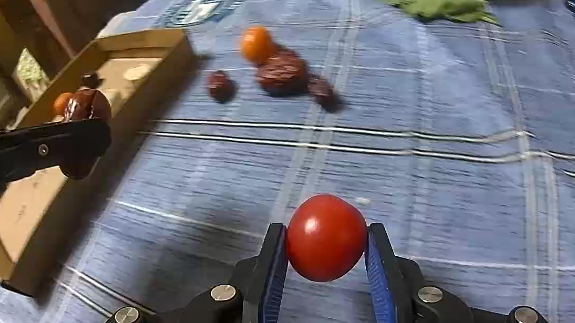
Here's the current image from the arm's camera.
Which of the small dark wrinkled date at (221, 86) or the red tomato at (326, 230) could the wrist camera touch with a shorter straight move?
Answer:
the red tomato
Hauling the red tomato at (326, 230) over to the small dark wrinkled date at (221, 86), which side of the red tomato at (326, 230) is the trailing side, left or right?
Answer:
right
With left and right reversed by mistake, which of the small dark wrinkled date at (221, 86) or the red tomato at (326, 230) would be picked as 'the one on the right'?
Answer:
the small dark wrinkled date
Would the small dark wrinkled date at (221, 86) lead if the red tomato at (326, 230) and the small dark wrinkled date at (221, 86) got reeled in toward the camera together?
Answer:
no
